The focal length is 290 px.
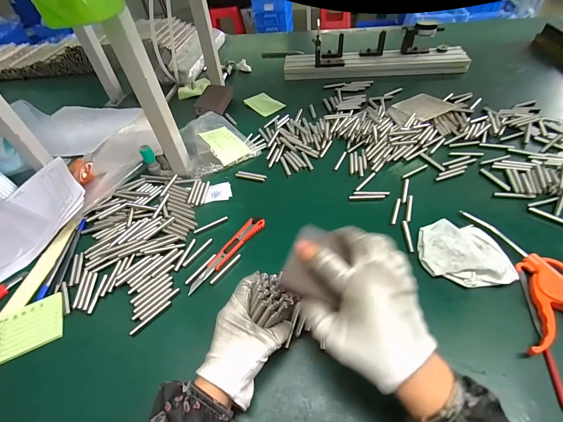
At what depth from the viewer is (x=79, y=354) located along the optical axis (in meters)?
0.354

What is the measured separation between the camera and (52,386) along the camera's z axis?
1.099 ft

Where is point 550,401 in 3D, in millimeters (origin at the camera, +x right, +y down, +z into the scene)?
(269, 190, 286)

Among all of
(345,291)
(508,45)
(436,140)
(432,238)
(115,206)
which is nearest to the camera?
(345,291)

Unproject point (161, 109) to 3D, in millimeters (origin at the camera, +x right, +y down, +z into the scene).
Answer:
(-199, -170, 477)

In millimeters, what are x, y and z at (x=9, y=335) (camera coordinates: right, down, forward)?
(-358, 165, 377)

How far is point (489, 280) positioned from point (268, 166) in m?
0.397

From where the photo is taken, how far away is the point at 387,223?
453 millimetres

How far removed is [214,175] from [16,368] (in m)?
0.389

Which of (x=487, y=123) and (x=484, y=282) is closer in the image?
(x=484, y=282)

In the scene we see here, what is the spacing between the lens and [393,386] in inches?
8.45

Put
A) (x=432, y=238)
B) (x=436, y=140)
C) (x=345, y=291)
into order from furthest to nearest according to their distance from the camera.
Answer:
(x=436, y=140), (x=432, y=238), (x=345, y=291)

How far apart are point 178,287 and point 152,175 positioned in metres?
0.266

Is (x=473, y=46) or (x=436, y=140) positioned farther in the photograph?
(x=473, y=46)

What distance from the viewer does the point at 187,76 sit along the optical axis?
0.849m

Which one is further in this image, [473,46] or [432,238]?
[473,46]

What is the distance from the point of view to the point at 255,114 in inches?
28.20

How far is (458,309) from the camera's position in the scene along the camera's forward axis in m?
0.359

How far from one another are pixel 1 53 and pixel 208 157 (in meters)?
1.228

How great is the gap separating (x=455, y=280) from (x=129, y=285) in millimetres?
446

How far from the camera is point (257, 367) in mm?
285

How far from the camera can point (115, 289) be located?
40.9cm

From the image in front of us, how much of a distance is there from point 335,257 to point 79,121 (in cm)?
80.2
